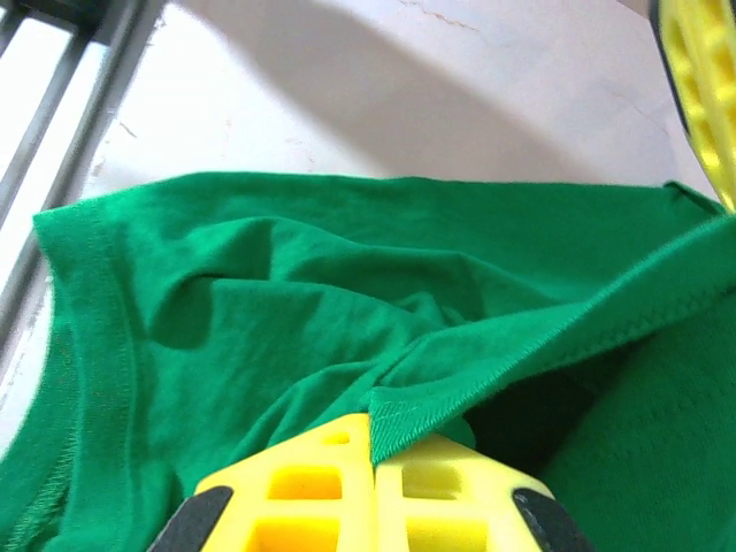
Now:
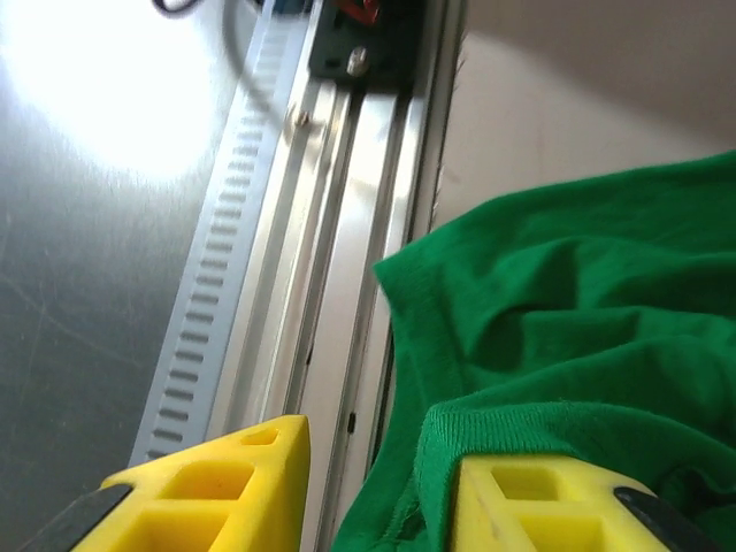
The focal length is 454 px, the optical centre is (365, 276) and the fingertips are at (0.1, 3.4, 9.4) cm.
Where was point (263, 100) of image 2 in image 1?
out of view
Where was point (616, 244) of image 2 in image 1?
[307, 228]
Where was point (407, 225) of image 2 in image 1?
[64, 176]
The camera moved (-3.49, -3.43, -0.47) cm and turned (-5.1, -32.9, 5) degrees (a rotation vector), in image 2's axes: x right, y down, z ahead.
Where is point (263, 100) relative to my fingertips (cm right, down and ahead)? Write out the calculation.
Match in image 1: out of view, so can't triangulate
Estimated depth: about 30.0 cm
Right of the camera = (x - centre x) * depth / focal length = (263 - 365) * 30.0 / 454 = -6.7 cm
Down from the camera = (y - centre y) * depth / focal length = (100 - 276) * 30.0 / 454 = -11.6 cm
Offset = (right, down, depth) - fingertips = (-6.7, -11.6, 30.0) - (0.1, 3.4, 9.4) = (-6.8, -15.0, 20.6) cm
Between the fingers? no
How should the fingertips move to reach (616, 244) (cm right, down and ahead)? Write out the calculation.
Match in image 1: (307, 228)
Lens distortion: small
With the camera's turn undone = (307, 228) rotated by (5.1, 32.9, -5) degrees = (577, 172)
Parallax in y = 172 - 244 = -72 px
Pixels from centre = 172 - 276 = -104 px
Depth = (focal length * move down - pixels from centre * move ahead) / parallax = (454 * (-3.43) - (-104) * (-0.47)) / (-72) = (-1557.22 - 48.88) / (-72) = -1606.1 / (-72) = 22.3 cm
Right of the camera = (x - centre x) * depth / focal length = (616 - 365) * 22.3 / 454 = 12.3 cm
Down from the camera = (y - centre y) * depth / focal length = (244 - 276) * 22.3 / 454 = -1.6 cm
Offset = (right, down, depth) - fingertips = (12.3, -1.6, 22.3) - (0.1, 3.4, 9.4) = (12.2, -5.0, 12.9) cm
Between the fingers? no
